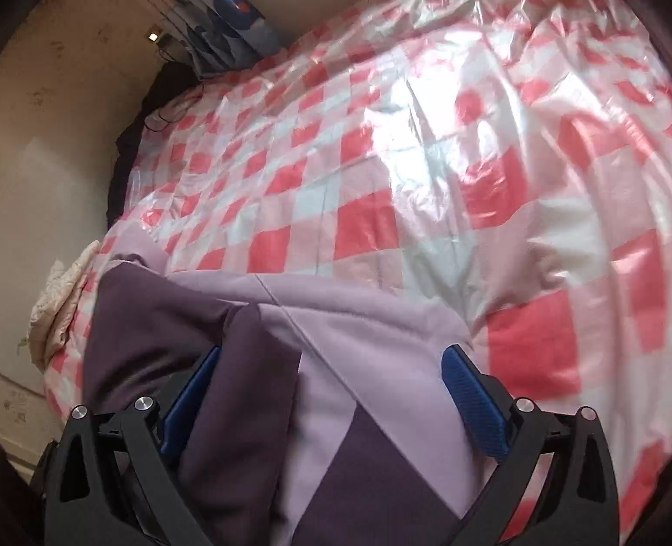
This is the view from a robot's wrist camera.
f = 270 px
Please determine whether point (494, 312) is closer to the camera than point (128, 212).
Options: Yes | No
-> Yes
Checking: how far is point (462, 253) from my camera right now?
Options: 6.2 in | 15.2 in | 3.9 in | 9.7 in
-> 6.2 in
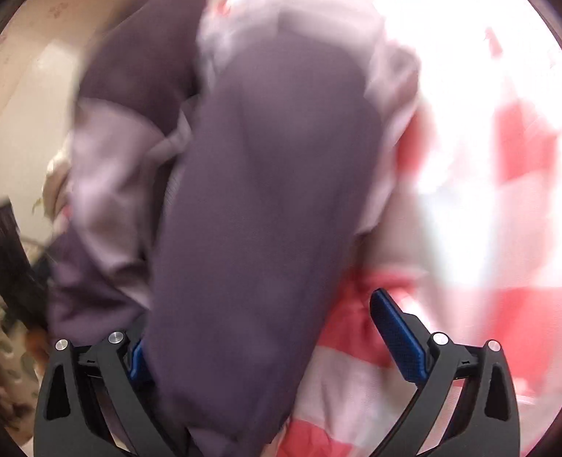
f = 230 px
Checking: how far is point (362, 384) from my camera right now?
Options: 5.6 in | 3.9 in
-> 3.9 in
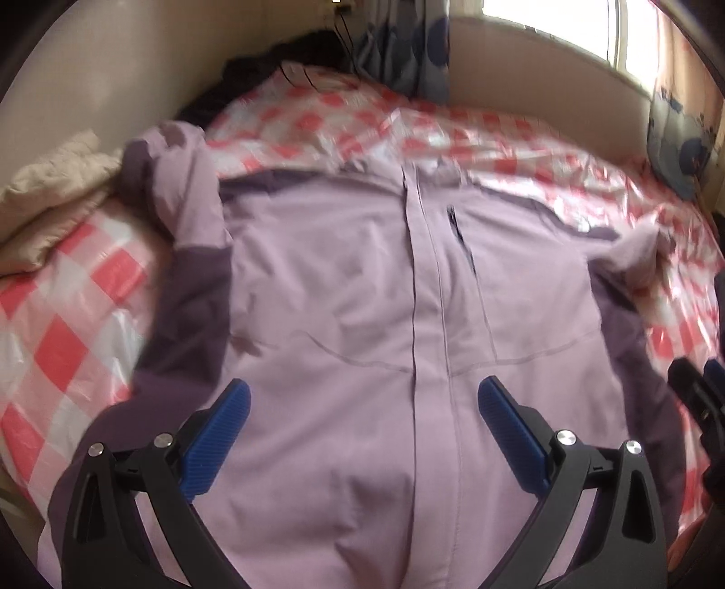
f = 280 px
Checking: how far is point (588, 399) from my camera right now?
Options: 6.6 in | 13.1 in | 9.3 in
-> 6.6 in
